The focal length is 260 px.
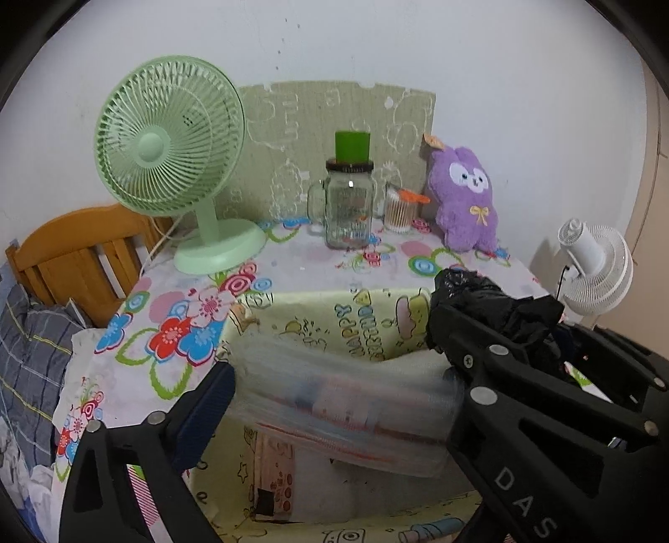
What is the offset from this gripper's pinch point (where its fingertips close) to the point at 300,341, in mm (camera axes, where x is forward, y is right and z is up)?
(63, -28, -3)

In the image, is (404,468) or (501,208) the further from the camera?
(501,208)

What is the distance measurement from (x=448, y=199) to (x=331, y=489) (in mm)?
454

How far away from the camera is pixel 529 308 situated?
8.4 cm

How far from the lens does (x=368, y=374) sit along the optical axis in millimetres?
92

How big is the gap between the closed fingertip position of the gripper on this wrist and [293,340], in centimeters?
7.0

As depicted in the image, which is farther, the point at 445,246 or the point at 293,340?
the point at 445,246

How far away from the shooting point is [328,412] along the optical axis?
0.088m

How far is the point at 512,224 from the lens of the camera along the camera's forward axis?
0.563 meters

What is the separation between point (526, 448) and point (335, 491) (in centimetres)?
16.3

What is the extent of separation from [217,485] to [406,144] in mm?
555

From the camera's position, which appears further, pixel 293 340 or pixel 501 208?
pixel 501 208

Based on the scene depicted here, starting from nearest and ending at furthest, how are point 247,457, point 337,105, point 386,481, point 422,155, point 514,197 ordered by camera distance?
point 247,457, point 386,481, point 337,105, point 422,155, point 514,197

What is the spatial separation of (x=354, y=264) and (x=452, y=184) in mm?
236

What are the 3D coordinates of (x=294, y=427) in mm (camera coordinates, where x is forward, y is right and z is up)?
(91, -17, -53)

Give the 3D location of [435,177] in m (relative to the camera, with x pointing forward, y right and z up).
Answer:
(0.418, 0.182, 0.213)

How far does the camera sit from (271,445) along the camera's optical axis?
0.146 m

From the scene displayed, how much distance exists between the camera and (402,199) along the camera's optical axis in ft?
1.362

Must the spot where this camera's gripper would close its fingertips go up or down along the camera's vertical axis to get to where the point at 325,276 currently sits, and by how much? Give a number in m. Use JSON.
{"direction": "up", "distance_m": 0.056}

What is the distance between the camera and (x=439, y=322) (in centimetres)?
11.1

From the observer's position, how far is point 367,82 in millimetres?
353

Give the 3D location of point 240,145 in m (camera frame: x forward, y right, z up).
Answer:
(0.253, -0.115, 0.174)

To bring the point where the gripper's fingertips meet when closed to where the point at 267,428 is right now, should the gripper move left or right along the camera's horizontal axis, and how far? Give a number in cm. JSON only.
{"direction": "left", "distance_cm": 2.9}

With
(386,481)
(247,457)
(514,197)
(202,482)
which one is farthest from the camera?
(514,197)

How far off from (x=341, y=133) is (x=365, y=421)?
0.355 m

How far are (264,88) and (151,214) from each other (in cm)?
29.9

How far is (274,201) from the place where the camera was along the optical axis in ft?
1.612
